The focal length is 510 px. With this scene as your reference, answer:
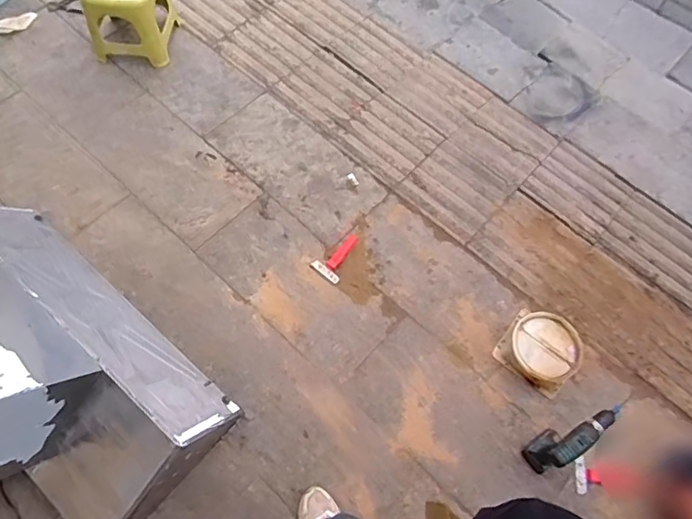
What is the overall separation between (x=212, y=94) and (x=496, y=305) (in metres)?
1.196

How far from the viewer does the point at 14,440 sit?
3.282 feet

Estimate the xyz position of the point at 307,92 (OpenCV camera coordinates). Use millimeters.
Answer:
(-137, -596, 1813)

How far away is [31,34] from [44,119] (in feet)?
1.551

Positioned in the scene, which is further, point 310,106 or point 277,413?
point 310,106

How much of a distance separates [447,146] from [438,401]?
2.827ft

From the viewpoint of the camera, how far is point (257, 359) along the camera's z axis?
4.519 ft

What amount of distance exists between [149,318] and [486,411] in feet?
3.143

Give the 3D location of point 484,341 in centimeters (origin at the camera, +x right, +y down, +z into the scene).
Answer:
(40.1, 23.9, 148.3)

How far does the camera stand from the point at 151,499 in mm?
1109

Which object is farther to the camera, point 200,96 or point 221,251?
point 200,96

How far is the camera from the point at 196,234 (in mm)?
1517

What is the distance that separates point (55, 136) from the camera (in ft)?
5.349

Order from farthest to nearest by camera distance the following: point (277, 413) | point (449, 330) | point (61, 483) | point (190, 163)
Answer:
point (190, 163) → point (449, 330) → point (277, 413) → point (61, 483)

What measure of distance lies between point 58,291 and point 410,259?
0.962 m

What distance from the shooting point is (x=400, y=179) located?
168.3 cm

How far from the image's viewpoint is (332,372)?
4.560 feet

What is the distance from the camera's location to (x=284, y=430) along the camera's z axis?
4.287 feet

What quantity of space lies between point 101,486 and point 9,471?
25.9 centimetres

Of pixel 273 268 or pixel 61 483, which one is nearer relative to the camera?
pixel 61 483

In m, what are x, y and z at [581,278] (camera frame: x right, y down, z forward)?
(0.724, 0.059, 1.574)

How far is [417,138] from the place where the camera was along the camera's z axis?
1.752 metres

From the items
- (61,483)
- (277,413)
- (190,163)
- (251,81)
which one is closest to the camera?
(61,483)
